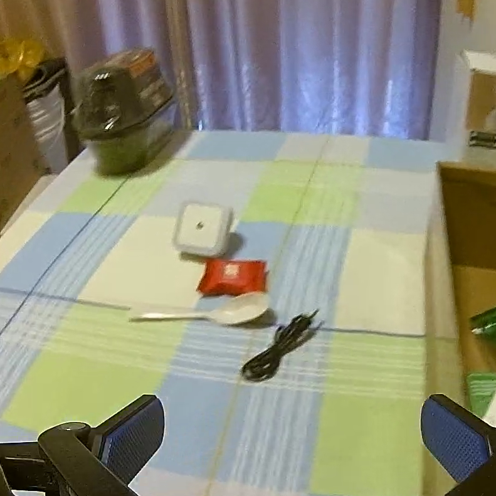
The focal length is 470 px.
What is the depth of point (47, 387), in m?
0.409
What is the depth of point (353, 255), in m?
0.542
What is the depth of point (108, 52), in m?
1.471
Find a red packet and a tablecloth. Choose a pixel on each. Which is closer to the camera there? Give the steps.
Red packet: at (233, 276), depth ≈ 49.5 cm
Tablecloth: at (89, 394), depth ≈ 40.4 cm
Comparison: 40.4 < 49.5
Closer to the camera: tablecloth
